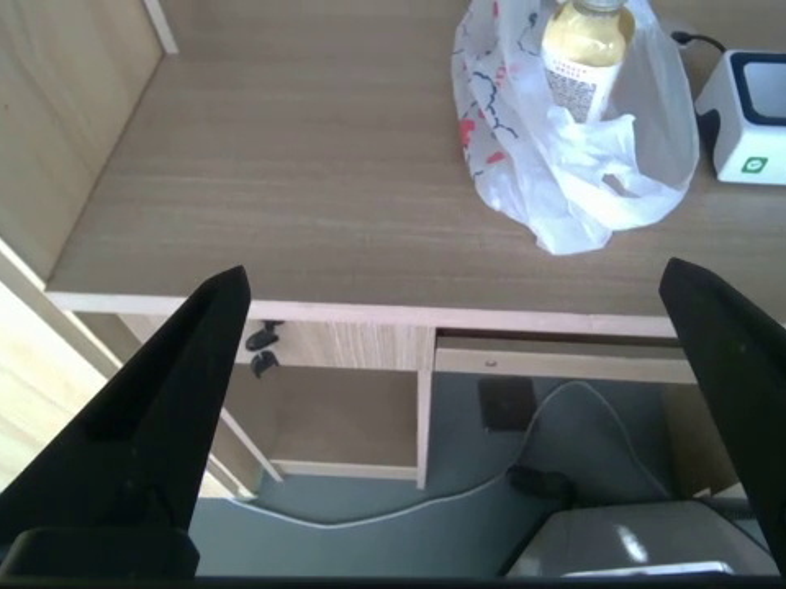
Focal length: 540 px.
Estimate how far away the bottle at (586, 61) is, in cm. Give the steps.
True span ≈ 5.3 cm
Opposite edges: (544, 61), (621, 61)
Apparent span = 621 − 544 = 77 px
Depth = focal length × true span ÷ apparent span = 540 × 5.3 ÷ 77 = 37.2 cm
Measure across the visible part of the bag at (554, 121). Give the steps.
True span ≈ 20.7 cm
Opposite edges: (460, 136), (692, 101)
Apparent span = √((692 − 460)² + (136 − 101)²) = 235 px
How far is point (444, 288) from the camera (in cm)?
42.2
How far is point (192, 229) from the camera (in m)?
0.454
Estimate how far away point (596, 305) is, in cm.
41.6
